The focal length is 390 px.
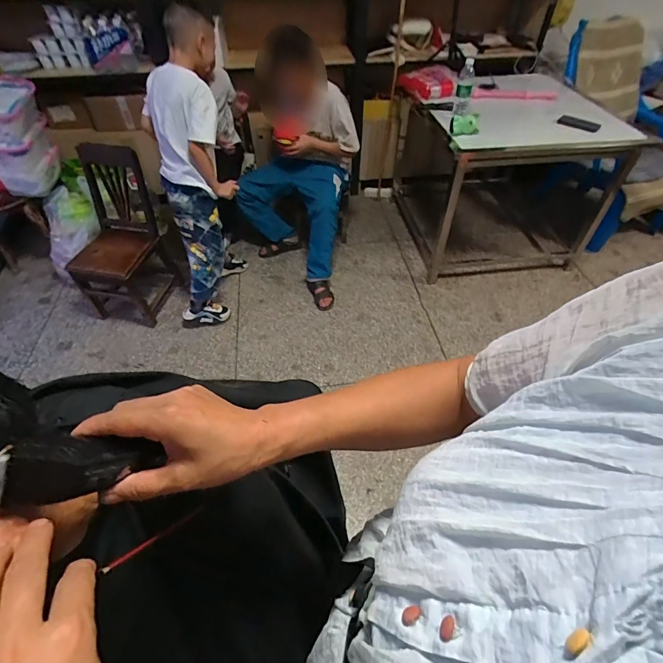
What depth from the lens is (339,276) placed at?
6.660 ft

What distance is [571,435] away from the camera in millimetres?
205

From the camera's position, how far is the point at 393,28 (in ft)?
7.074

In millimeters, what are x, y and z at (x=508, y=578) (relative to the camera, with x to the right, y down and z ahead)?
(82, 115, 185)

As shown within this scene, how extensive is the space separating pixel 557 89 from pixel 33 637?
2.736 metres

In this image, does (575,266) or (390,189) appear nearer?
(575,266)

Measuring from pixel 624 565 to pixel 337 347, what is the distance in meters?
1.579

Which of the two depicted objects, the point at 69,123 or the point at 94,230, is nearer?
the point at 94,230

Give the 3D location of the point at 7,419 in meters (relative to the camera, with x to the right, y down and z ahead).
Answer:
(-0.202, 0.055, 0.244)

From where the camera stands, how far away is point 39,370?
1575 mm

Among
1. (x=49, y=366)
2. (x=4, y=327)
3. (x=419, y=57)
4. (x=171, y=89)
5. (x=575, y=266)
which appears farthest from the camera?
(x=419, y=57)

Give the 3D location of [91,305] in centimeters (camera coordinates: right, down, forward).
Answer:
(-114.8, -12.7, 186.0)

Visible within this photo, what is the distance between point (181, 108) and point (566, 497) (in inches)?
60.89

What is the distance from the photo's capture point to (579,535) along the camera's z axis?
0.170m

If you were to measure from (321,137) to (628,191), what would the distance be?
1.463 metres

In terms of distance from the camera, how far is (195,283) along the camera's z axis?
1672 millimetres

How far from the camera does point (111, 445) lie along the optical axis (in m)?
0.278

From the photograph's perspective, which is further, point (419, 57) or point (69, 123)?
point (419, 57)

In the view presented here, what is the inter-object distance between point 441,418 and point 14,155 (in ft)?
6.994

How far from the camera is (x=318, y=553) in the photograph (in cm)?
50.6

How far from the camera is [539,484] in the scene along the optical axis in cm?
19.7

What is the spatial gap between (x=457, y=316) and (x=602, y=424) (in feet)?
5.670

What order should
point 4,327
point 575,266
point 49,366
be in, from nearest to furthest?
point 49,366 < point 4,327 < point 575,266
